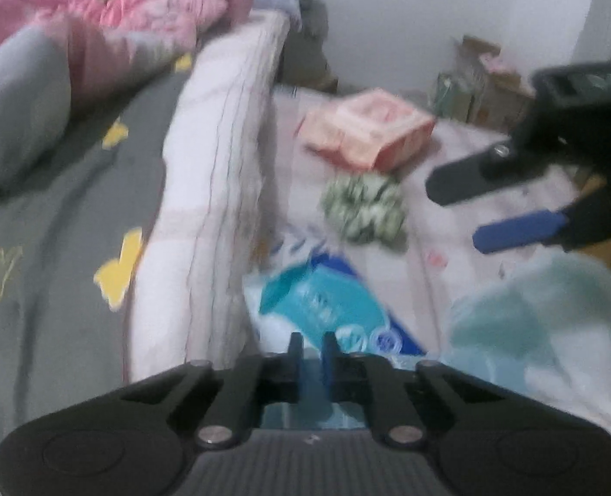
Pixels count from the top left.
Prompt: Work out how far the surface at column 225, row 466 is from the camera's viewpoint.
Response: That's 4.8 cm.

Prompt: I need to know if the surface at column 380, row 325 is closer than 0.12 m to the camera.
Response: no

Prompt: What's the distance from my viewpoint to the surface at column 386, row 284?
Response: Somewhere near 27.5 cm.

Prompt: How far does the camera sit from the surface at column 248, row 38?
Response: Somewhere near 62.9 cm.

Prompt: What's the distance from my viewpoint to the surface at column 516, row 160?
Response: Depth: 9.7 cm.

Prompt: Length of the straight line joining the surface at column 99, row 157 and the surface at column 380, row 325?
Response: That's roughly 34.0 cm.

